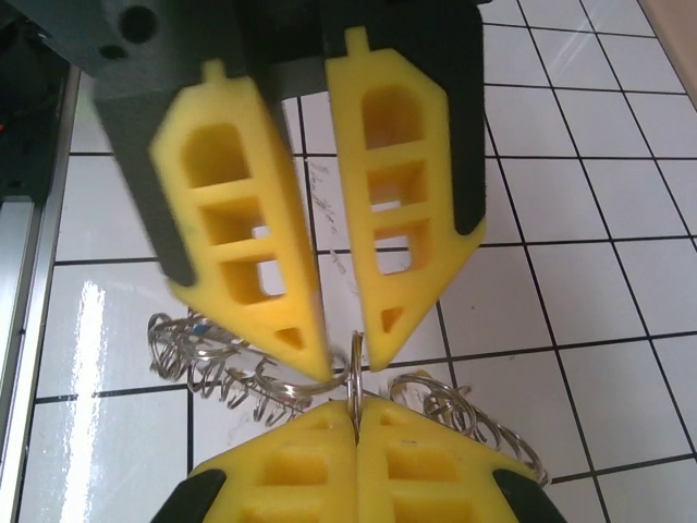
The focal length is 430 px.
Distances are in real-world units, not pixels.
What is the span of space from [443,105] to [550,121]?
47.7 centimetres

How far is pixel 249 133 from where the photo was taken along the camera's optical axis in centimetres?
7.4

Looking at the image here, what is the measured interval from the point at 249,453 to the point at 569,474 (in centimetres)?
34.8

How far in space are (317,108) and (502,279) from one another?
0.793 ft

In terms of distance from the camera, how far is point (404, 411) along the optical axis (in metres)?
0.082

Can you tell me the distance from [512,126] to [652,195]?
17.1 cm

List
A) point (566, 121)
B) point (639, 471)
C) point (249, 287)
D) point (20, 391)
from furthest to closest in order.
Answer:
point (566, 121) → point (639, 471) → point (20, 391) → point (249, 287)

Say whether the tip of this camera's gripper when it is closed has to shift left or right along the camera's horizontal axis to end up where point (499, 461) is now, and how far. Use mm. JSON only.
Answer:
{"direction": "right", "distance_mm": 21}

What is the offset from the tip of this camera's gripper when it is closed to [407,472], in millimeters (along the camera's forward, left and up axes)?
(-21, -8, 0)

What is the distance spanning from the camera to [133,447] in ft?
0.933

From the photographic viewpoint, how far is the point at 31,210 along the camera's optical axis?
0.334 m

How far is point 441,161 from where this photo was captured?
78 millimetres

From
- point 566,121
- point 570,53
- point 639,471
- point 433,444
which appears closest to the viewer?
point 433,444

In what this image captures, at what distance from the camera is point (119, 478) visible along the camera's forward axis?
0.276m

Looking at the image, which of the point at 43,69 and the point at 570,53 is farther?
the point at 570,53

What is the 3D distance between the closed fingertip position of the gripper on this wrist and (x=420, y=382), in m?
0.252

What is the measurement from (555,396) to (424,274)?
32.9 cm

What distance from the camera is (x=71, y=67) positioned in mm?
391

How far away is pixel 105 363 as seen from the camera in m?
0.301

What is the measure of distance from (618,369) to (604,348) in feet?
0.068

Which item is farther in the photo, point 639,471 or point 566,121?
point 566,121

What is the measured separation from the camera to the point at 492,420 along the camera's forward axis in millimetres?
337

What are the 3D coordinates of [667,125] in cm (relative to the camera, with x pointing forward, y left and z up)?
(51.6, -38.6, 17.0)

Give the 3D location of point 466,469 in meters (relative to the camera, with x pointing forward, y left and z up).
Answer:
(0.063, -0.017, -0.030)

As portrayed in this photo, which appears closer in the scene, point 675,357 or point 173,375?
point 173,375

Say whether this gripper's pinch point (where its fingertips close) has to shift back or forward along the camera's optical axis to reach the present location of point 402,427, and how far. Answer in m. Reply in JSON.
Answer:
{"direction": "back", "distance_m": 0.017}

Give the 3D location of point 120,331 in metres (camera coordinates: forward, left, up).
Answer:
(0.311, 0.166, -0.048)
